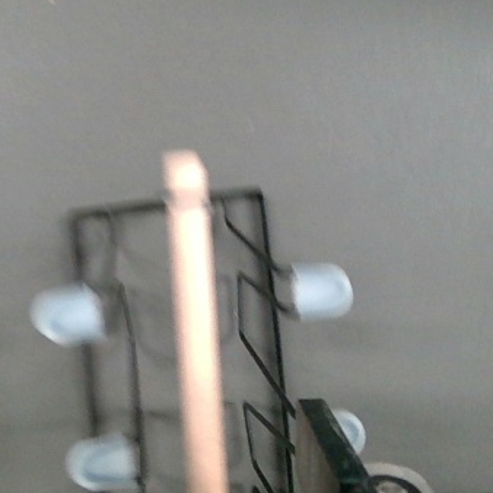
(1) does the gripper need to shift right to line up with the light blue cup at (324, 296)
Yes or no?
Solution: Yes
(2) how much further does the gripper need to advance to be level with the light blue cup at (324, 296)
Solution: About 0.233 m along the axis.
